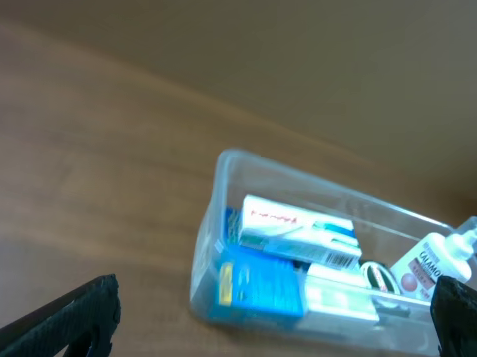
(1) What distance lies between the container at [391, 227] and the tips of the gripper?
[A] 0.169 meters
[B] 0.325 meters
[C] 0.625 meters
[D] 0.088 meters
Solution: [B] 0.325 meters
